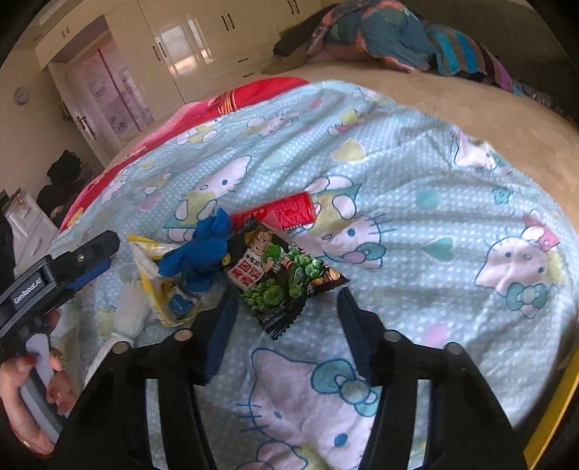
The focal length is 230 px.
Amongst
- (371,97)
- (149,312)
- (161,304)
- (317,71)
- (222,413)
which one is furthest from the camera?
(317,71)

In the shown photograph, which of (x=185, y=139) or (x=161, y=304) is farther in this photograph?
(x=185, y=139)

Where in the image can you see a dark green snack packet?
[282,275]

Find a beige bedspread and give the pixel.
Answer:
(472, 107)

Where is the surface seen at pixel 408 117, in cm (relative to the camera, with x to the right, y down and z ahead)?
(16.1, -16.0, 24.2)

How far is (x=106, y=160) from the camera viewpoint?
1.875 metres

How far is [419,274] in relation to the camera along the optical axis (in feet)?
0.445

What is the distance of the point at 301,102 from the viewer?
385mm

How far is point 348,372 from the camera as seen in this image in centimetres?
10.1

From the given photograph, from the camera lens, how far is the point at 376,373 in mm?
61

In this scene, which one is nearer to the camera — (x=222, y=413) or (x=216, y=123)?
(x=222, y=413)

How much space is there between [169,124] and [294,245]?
0.790 metres

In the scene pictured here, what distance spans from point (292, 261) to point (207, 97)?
1420mm

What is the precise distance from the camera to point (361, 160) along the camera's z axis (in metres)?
0.211

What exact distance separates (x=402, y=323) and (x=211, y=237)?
0.462 ft

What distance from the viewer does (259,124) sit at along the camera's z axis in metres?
0.376

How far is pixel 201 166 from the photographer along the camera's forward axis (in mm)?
289

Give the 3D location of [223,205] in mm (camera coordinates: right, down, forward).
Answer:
(-73, -33, 239)

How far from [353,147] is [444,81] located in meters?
0.671
